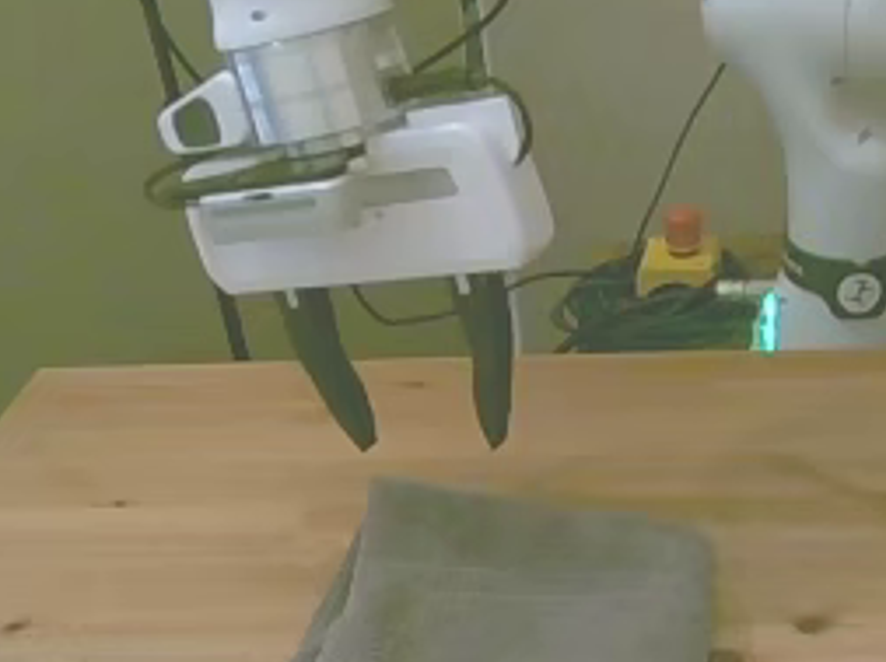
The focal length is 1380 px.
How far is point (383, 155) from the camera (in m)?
0.665
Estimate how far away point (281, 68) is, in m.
0.634
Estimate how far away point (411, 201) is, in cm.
67.1
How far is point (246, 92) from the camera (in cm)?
64.8
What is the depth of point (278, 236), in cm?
71.2
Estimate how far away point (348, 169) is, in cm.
67.7
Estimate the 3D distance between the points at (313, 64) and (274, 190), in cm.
8.9
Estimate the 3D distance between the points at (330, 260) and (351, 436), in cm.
10.8
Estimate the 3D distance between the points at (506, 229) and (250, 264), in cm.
15.9
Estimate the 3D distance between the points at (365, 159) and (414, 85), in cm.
4.3
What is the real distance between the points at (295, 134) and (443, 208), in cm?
7.5
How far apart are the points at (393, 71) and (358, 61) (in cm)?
2.1
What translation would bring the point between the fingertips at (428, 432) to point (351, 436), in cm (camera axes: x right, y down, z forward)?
-4.4, 0.2, 0.8
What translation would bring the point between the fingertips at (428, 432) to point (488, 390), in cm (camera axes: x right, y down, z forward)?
3.7, -2.1, -4.1
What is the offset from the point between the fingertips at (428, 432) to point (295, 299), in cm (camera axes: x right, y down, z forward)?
-6.7, -7.1, -2.3
